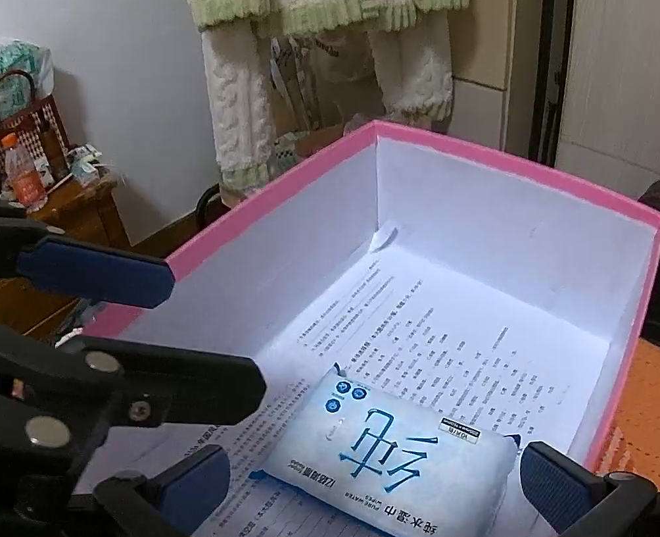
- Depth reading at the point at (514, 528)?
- Along the camera's viewing axis, the point at (514, 528) is 8.2 inches out.
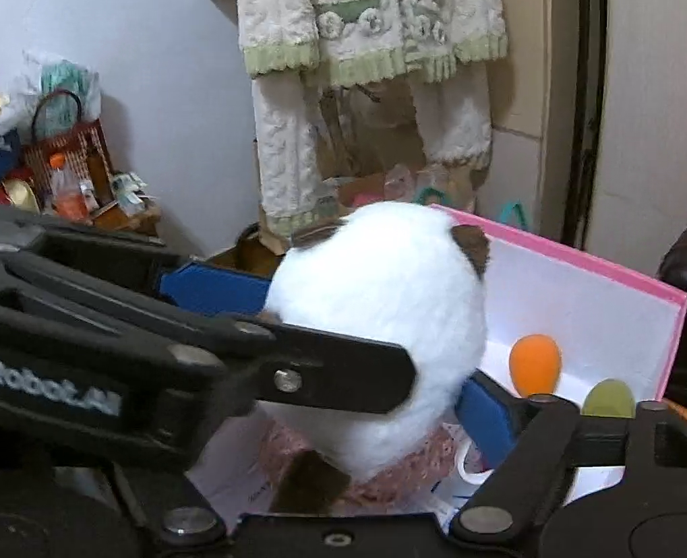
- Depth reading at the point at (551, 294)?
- Along the camera's viewing axis, the point at (551, 294) is 13.3 inches out.
